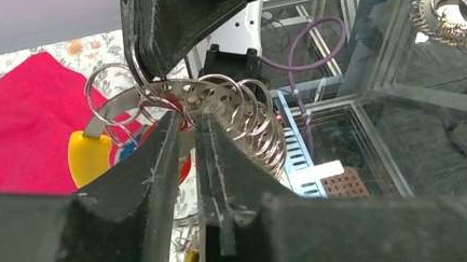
> Are my finger tips less than 4 inches off from the yellow key at (83, 147)? Return JSON.
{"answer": true}
